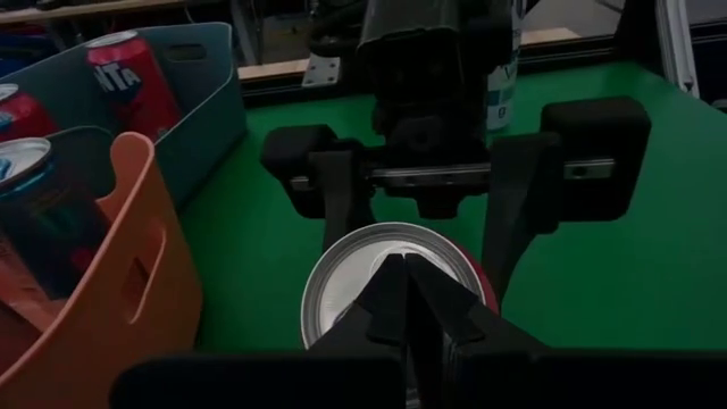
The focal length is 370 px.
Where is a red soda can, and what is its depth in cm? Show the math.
Pixel: (127, 72)
Edges: (109, 98), (161, 71)
Apparent size = sqrt((161 - 109)**2 + (98 - 71)**2) = 59 px
Physical size ~ 6.0 cm
Distance from the camera = focal length * physical size / apparent size = 370 * 6.0 / 59 = 37.6 cm
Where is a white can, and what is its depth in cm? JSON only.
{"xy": [503, 111], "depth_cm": 37.7}
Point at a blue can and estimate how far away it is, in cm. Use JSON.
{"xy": [53, 222], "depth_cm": 17.8}
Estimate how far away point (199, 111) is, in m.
0.349
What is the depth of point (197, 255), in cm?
30.3
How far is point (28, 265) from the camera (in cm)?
17.8
